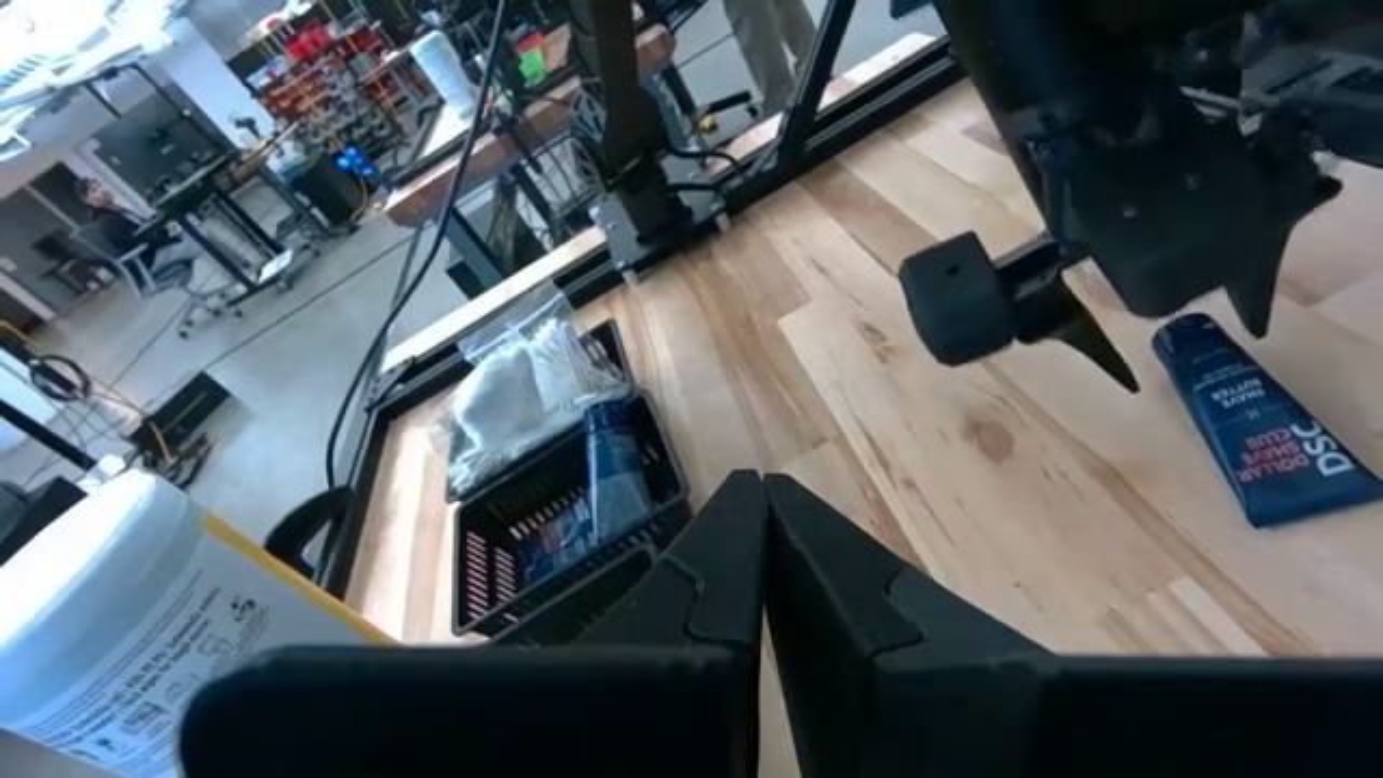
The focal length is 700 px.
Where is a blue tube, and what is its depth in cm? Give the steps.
Position in the image: (1299, 478)
Edges: (1155, 348), (1325, 510)
Span in the image = √((1325 − 1155)² + (510 − 348)²) = 235 px
Real span ≈ 10.1 cm
Distance = focal length × real span ÷ span in the image = 700 × 10.1 ÷ 235 = 30.1 cm
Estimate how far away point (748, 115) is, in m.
3.389
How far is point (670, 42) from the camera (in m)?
1.613
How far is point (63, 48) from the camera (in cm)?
425.1
